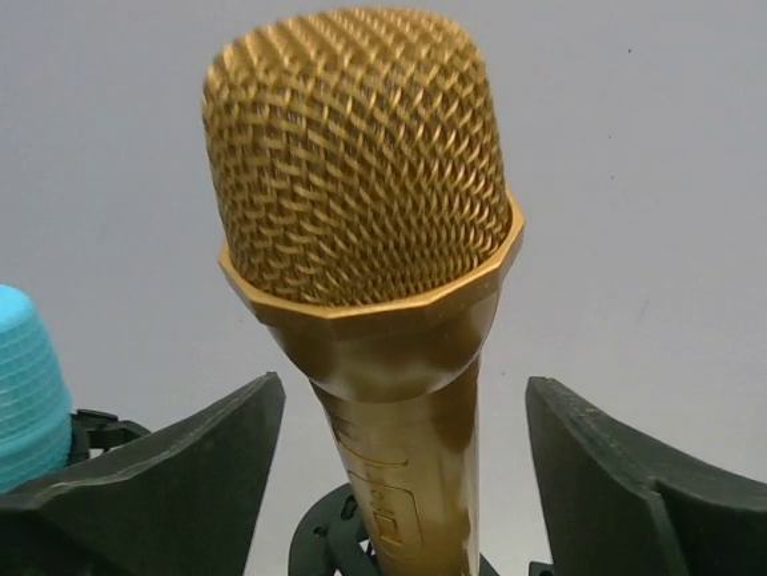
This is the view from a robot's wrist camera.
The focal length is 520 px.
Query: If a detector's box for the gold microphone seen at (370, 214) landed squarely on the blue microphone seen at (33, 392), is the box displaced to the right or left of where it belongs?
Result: left
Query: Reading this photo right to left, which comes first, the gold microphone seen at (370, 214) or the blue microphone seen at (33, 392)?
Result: the gold microphone
